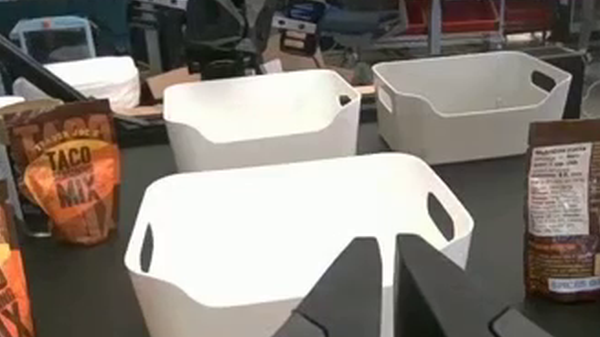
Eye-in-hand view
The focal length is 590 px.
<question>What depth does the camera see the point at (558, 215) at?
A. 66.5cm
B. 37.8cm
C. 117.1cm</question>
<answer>B</answer>
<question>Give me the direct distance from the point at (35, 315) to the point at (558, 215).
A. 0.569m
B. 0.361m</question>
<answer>B</answer>
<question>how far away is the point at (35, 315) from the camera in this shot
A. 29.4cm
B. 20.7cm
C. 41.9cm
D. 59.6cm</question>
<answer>C</answer>
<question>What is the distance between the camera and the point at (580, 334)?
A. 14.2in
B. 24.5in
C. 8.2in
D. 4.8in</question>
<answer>A</answer>
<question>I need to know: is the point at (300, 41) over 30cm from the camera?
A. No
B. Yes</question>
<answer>B</answer>
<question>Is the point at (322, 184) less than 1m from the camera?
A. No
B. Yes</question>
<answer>B</answer>
